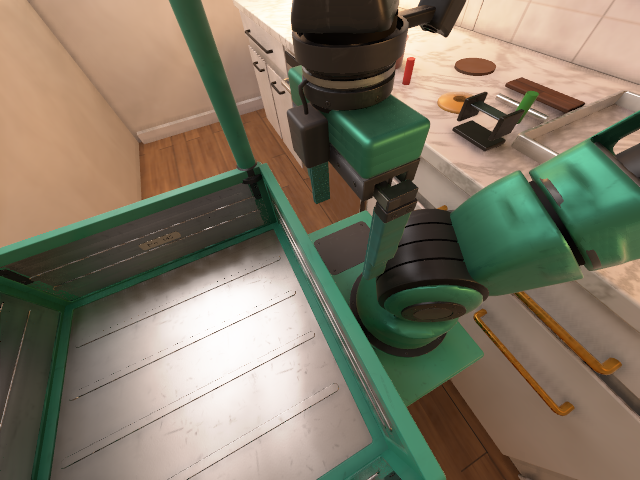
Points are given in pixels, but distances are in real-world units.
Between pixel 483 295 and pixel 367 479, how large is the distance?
0.238m

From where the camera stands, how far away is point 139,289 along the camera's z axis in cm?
46.3

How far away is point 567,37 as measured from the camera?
2.347 feet

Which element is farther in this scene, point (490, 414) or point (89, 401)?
point (490, 414)

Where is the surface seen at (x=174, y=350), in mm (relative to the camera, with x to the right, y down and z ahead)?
(-244, 185, 392)

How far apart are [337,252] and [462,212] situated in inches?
12.55

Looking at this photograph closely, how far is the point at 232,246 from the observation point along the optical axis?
0.509 meters

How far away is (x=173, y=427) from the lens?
1.099 feet

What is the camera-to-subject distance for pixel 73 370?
0.385m

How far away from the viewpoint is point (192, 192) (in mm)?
391

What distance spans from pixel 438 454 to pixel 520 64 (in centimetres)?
142.5

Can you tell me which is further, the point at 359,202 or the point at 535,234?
the point at 359,202

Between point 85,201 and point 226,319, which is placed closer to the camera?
point 226,319

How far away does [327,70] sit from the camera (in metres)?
0.133

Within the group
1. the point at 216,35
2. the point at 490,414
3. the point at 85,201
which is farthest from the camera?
the point at 216,35

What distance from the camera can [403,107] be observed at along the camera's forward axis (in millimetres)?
150

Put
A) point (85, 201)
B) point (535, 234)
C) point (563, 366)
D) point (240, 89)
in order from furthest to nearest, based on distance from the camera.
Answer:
point (240, 89) > point (85, 201) > point (563, 366) > point (535, 234)

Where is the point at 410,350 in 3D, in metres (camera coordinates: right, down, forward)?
(0.152, 0.186, 0.393)

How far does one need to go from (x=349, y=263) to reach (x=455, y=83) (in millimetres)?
655

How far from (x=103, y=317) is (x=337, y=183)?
3.385 feet

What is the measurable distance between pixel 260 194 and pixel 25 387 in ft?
1.482

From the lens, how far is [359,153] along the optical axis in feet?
0.470

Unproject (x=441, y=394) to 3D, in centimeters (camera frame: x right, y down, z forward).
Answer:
(53.1, 67.5, 102.1)
